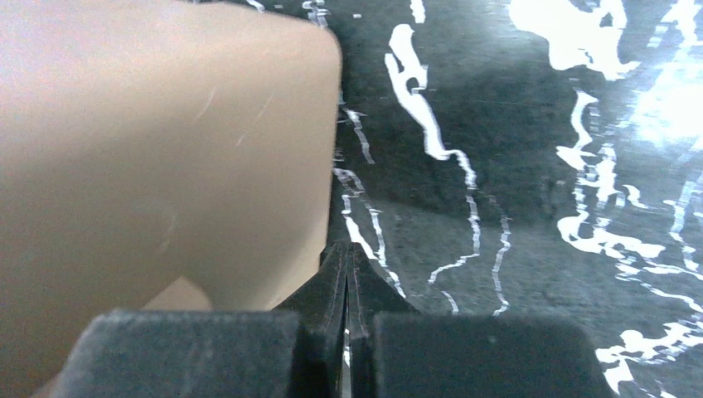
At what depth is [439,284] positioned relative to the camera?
0.18 m

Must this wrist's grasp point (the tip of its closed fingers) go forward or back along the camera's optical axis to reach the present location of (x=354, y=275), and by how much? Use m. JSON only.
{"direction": "back", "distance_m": 0.046}

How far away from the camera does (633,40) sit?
3.89 inches

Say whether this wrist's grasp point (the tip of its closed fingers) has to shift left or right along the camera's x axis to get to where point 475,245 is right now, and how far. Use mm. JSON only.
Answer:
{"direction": "right", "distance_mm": 56}

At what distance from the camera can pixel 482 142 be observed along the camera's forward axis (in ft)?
0.44

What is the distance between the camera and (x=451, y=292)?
0.588ft

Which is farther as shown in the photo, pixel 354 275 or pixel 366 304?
pixel 354 275

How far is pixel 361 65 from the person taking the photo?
14.2 centimetres

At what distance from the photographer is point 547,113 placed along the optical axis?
0.388 ft

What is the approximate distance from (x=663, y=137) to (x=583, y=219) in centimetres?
3.6

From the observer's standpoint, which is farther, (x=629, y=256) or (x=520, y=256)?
(x=520, y=256)

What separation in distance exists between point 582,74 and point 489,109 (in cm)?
2.9

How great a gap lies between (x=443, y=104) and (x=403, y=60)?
0.02 metres

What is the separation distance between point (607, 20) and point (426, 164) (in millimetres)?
74

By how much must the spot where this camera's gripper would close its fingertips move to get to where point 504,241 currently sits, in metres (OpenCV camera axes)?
(0.066, -0.003, 0.001)

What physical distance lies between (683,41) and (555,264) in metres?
0.08

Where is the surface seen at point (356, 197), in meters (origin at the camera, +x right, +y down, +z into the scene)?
(0.002, -0.002, 0.178)

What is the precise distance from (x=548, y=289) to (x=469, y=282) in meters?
0.03

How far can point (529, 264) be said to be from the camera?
150 mm

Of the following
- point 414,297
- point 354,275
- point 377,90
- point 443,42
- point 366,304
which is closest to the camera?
point 366,304

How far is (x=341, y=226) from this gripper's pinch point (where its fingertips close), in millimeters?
45

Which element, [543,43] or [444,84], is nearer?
[543,43]

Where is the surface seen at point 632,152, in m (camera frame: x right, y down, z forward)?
(0.089, -0.016, 0.112)

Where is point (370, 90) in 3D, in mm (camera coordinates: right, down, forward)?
(7, -45, 146)

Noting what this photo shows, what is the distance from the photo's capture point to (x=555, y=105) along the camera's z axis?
116 millimetres

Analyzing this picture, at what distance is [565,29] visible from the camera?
105mm

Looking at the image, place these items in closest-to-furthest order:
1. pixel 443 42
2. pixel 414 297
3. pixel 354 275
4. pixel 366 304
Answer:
pixel 366 304, pixel 354 275, pixel 443 42, pixel 414 297
